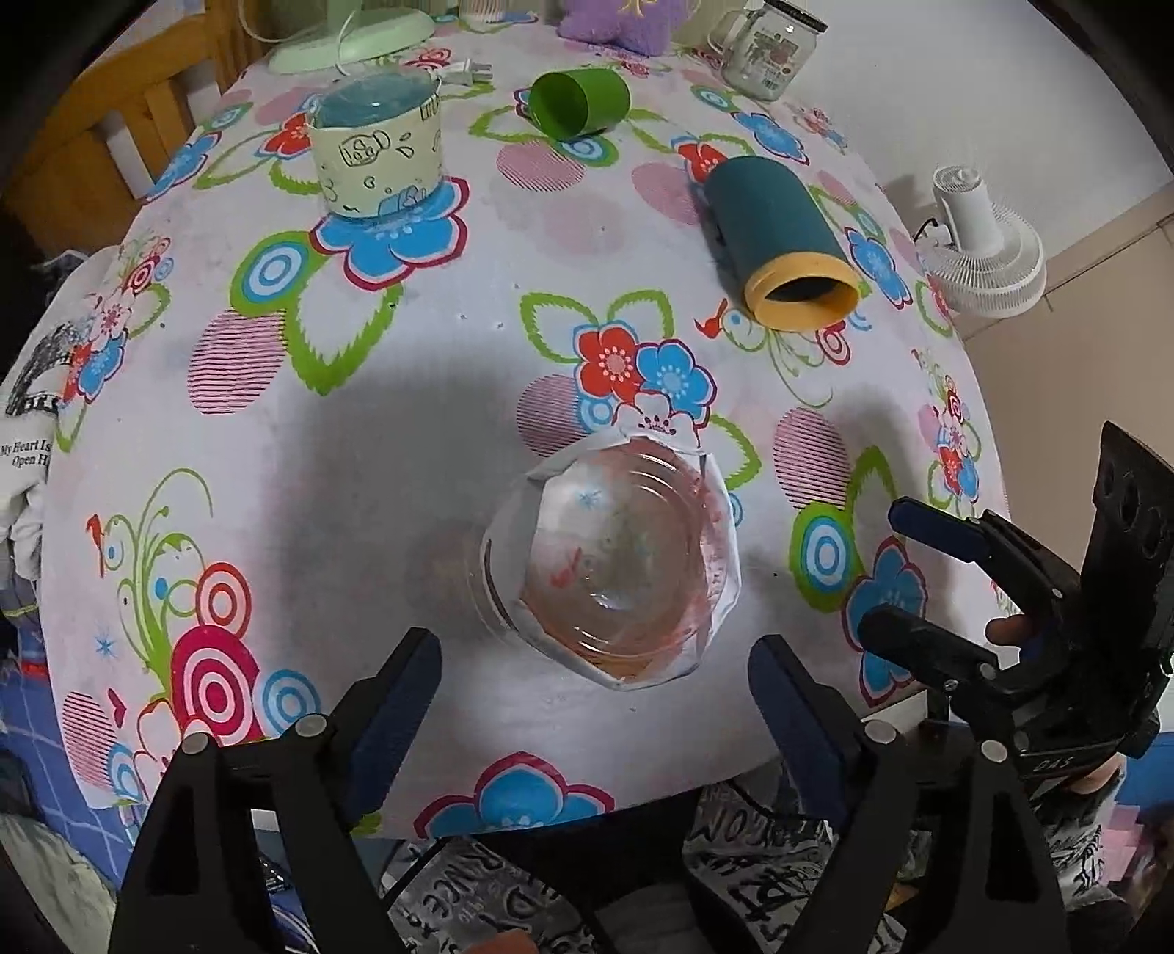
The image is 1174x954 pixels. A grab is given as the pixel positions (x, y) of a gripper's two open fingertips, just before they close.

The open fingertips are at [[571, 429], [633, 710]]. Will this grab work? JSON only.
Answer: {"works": true}

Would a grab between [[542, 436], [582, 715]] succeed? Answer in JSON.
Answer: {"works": true}

